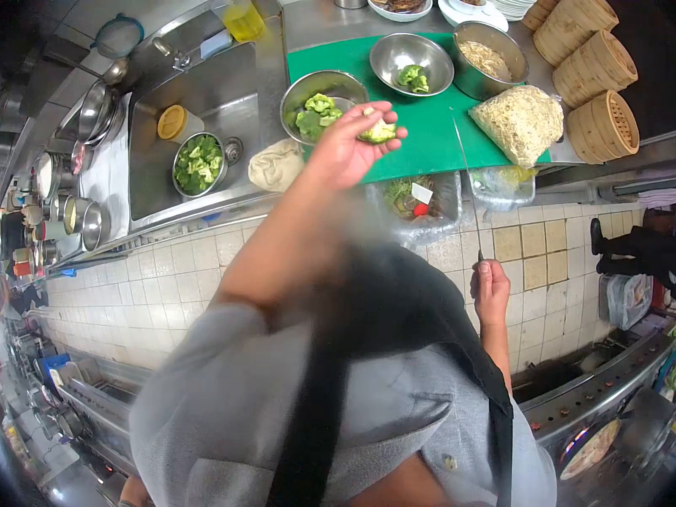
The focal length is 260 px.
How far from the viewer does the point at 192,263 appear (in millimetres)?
1548

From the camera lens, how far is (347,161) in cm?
32.2

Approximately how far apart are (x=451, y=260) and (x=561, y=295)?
89.1 cm

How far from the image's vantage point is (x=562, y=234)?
3.879 ft

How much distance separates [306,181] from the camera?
1.096ft

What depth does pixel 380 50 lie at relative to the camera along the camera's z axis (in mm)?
418

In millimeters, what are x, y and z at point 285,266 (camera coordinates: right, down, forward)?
(-67, 17, 332)

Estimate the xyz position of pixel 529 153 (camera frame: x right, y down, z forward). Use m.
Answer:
(0.380, -0.199, 0.383)

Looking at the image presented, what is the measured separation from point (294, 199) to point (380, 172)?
24.0cm

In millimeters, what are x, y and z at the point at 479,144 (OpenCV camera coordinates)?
(303, -234, 464)

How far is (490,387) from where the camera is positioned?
0.633 ft

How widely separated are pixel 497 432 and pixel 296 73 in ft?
2.433

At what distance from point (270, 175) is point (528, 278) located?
1.496m

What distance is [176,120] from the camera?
72.5 centimetres

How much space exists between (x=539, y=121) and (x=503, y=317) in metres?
0.398

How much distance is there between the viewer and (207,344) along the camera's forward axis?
0.666 ft

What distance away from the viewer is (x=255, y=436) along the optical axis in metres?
0.125

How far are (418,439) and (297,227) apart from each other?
0.910 ft
